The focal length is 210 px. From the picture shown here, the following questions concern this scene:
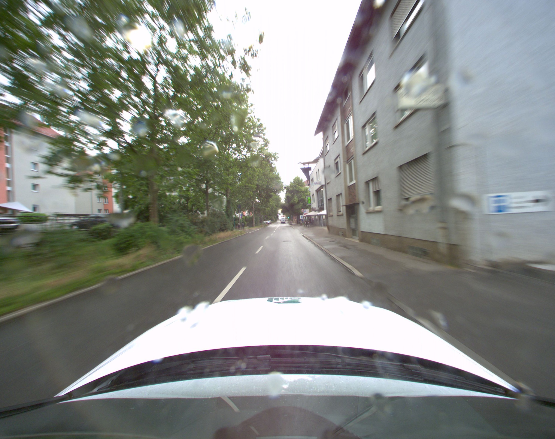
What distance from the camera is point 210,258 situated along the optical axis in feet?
28.2

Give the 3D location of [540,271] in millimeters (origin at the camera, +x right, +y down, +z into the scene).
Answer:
(5593, 1128, 4482)

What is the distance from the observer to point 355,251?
856 cm

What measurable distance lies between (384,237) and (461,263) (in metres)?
4.01

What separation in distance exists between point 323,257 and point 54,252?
8227mm

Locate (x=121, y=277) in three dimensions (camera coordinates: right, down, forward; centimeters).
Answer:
(-451, 165, 587)

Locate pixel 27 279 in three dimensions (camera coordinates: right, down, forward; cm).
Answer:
(-550, 131, 450)

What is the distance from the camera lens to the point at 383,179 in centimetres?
902

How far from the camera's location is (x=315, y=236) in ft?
56.2

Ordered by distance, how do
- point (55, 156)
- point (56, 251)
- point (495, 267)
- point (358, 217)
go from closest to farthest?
point (495, 267) → point (56, 251) → point (55, 156) → point (358, 217)

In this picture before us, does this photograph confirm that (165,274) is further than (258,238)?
No

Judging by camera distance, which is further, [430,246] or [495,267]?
[430,246]

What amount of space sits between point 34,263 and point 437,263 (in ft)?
33.2

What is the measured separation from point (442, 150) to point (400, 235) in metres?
3.42

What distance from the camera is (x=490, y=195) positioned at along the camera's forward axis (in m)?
5.31

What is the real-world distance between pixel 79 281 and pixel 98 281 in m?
0.41

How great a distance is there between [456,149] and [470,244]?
7.98 feet

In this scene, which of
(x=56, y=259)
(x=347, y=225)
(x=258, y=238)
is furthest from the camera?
(x=258, y=238)

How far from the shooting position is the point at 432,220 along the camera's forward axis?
619 centimetres

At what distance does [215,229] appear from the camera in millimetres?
17497

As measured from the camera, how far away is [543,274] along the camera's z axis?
14.1 feet

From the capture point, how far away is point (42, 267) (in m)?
5.69

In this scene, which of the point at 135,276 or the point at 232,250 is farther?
the point at 232,250
